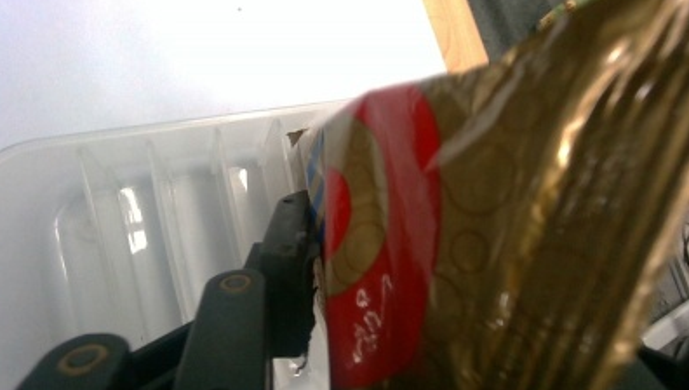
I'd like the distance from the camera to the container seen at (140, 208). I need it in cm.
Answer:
approximately 18.7 centimetres
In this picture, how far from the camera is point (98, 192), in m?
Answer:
approximately 0.182 metres
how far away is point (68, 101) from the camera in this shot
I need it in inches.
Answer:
approximately 7.3 inches
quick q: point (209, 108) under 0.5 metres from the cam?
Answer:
yes
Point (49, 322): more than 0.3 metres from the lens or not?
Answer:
no
